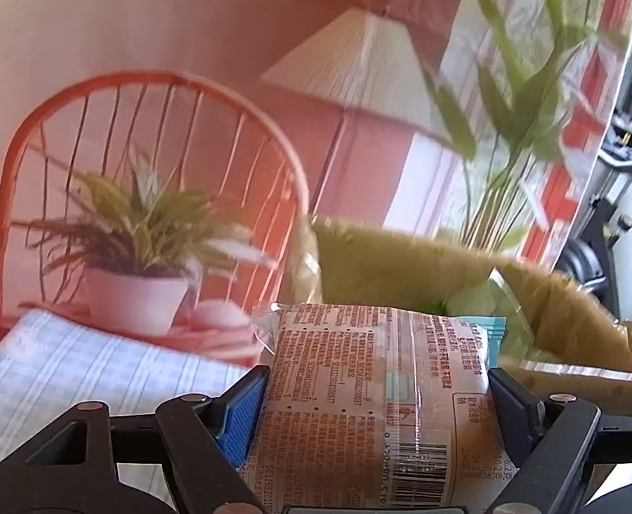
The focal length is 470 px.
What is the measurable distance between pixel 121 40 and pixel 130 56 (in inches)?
0.87

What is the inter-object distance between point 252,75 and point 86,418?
0.49m

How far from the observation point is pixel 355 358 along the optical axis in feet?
0.44

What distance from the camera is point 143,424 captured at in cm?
9.2

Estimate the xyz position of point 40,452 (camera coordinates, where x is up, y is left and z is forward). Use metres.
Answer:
(-0.037, 0.055, 0.075)

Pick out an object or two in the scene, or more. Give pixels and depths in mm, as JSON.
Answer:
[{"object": "open cardboard box", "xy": [422, 270], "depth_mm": 451}, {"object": "blue checked cloth", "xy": [67, 373], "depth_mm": 447}, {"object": "wide brown-and-blue snack packet", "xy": [378, 405], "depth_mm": 122}]

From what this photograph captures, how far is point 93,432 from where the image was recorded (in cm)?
8.2

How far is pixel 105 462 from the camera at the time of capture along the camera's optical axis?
0.07 metres

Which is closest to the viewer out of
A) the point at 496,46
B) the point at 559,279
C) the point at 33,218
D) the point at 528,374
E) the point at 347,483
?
the point at 347,483

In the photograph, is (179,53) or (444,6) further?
(444,6)

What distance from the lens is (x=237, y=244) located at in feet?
1.98

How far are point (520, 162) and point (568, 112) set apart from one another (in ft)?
0.43

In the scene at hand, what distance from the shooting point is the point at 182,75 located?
488 millimetres

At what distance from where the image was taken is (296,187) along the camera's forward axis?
59.5 centimetres

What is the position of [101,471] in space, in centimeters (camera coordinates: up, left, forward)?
(-3.6, 3.8, 6.9)

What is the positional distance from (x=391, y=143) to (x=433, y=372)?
20.35 inches

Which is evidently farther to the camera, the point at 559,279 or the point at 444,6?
the point at 444,6

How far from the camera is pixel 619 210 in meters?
1.32
